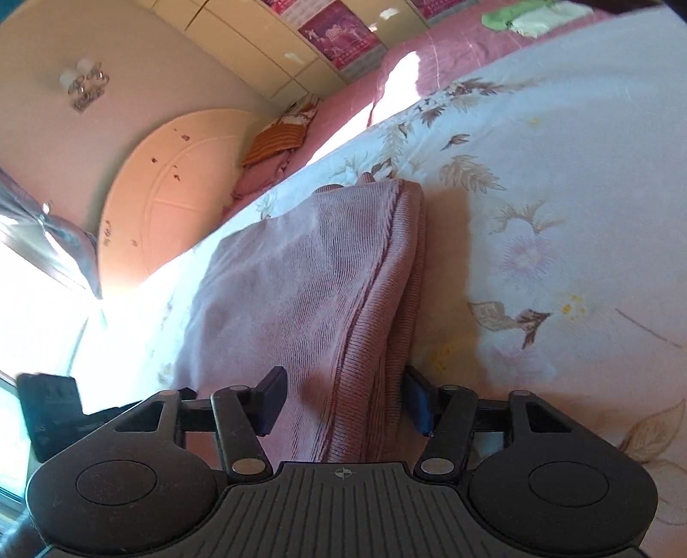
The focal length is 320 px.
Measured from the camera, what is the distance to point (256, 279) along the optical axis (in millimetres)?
254

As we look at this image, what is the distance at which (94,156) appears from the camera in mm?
1145

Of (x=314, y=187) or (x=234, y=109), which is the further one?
(x=234, y=109)

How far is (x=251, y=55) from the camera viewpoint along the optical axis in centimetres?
183.4

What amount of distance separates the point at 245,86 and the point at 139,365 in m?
2.351

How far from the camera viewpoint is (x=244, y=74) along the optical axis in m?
1.973

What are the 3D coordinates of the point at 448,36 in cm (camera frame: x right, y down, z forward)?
(45.2, -113.7, 99.3)

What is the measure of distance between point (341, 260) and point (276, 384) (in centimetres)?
8.8

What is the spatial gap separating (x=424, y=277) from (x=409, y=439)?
93mm

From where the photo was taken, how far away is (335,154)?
346 millimetres

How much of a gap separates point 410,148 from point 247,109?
7.517ft

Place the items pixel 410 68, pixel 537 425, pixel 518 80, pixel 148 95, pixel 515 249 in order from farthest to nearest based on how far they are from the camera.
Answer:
pixel 148 95
pixel 410 68
pixel 518 80
pixel 515 249
pixel 537 425

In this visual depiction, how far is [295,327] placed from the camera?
0.568 feet

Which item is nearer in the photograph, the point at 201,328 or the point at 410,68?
the point at 201,328

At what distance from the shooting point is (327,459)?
114 mm

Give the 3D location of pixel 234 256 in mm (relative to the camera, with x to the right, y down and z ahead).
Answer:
(-112, -42, 313)

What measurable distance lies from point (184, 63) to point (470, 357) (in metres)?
2.537

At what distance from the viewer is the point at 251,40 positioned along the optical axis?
1.723 meters

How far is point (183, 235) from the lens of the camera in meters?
1.429

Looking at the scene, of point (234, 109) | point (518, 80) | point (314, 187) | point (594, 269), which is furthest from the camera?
point (234, 109)

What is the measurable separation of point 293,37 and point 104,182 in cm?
161.7

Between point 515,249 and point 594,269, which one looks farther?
point 515,249

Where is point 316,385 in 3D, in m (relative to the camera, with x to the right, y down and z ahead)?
(-0.012, 0.038, 0.134)
